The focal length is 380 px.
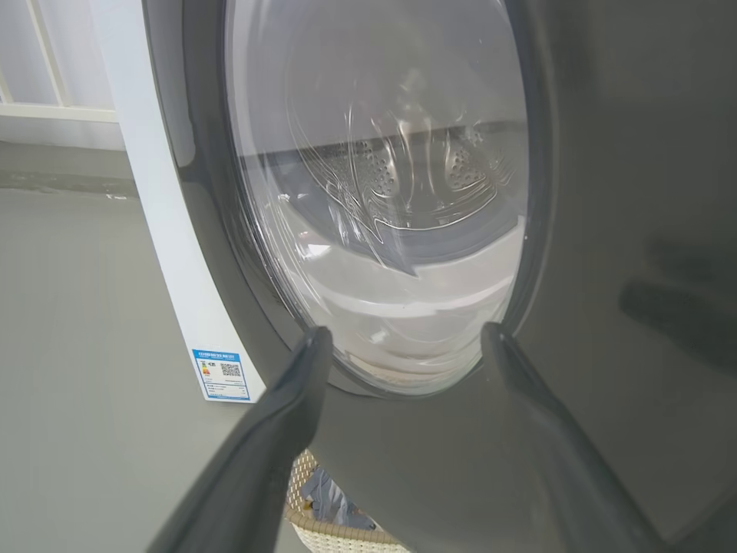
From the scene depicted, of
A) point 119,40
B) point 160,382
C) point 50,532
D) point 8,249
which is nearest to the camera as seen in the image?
point 119,40

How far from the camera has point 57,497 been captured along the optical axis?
0.516 meters

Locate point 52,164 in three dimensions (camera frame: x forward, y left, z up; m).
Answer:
(1.130, 0.878, 0.312)

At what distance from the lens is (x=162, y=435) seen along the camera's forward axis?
1.950ft

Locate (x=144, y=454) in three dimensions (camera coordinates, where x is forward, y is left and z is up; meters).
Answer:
(0.571, 0.312, -0.250)

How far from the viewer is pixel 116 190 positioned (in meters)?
1.116

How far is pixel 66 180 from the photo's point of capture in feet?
3.654

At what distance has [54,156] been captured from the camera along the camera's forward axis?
3.834 ft

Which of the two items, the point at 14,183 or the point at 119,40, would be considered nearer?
the point at 119,40

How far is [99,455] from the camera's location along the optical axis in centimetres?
56.6

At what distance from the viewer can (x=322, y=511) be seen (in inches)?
17.12

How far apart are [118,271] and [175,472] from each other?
53.5cm

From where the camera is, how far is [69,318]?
78.8 centimetres

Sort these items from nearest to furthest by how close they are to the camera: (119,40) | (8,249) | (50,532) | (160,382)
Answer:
(119,40) → (50,532) → (160,382) → (8,249)

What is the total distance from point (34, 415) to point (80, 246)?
48.4 centimetres

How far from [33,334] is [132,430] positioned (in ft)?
1.065

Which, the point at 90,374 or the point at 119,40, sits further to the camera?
the point at 90,374

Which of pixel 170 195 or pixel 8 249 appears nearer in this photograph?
pixel 170 195

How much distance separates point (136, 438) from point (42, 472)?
11.2cm

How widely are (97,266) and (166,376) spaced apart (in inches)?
15.73

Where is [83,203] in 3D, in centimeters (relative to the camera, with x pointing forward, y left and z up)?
(111.6, 77.9, 20.2)

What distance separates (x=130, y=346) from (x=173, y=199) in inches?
17.03

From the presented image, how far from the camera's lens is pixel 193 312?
1.716ft
